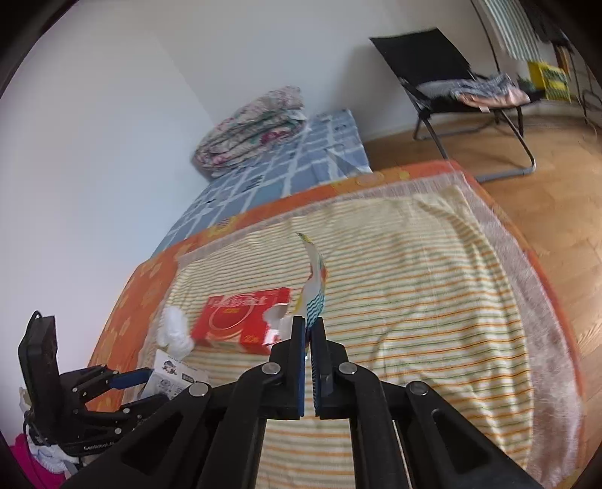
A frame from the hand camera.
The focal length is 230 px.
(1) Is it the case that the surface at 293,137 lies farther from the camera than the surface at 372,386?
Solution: yep
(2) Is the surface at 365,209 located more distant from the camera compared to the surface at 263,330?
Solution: yep
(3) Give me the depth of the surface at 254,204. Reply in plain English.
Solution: The surface at 254,204 sits about 0.686m away.
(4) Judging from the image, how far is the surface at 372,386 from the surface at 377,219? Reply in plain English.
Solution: Approximately 0.298m.
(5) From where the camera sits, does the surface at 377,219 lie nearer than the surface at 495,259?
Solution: nope
